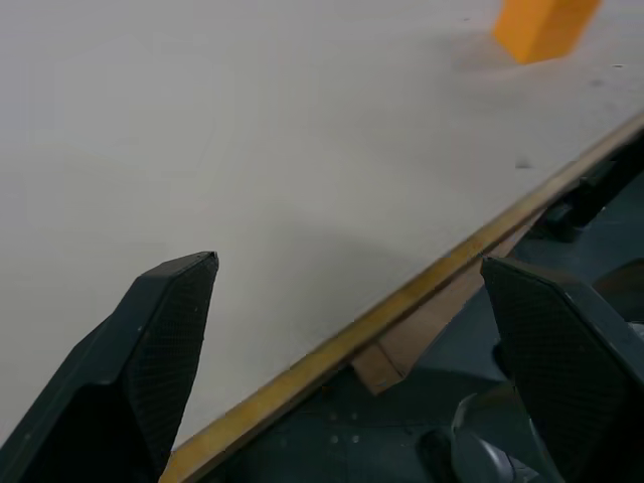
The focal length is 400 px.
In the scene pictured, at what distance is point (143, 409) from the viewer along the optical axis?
0.062 meters

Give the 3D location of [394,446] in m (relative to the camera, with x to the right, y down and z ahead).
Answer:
(0.151, 0.421, 0.813)

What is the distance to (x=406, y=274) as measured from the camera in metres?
0.147

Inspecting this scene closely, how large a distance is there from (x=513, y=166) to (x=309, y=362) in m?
0.129

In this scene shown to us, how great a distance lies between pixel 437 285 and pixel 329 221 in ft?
0.154

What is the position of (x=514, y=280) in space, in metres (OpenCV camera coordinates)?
(0.043, 0.008, 0.088)

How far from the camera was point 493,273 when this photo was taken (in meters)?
0.099

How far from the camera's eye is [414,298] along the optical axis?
0.143m

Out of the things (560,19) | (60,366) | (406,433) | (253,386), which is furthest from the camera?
(406,433)

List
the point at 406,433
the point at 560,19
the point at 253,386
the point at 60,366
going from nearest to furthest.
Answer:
the point at 60,366 < the point at 253,386 < the point at 560,19 < the point at 406,433

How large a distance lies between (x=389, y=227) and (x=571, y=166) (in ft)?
0.319

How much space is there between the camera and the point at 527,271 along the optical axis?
0.086 meters

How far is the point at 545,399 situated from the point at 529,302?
19 mm

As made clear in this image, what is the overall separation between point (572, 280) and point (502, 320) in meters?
0.020

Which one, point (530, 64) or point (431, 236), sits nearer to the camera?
point (431, 236)

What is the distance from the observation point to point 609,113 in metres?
0.203

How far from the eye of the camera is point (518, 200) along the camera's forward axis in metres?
0.168

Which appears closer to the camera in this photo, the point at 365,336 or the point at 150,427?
the point at 150,427

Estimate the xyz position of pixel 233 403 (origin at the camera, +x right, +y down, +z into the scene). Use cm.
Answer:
(-2.6, 4.8, 11.9)

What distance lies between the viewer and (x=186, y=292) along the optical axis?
80 millimetres

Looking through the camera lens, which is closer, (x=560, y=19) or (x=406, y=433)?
(x=560, y=19)

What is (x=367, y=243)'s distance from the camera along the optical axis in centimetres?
15.1

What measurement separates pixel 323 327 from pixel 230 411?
0.039 m
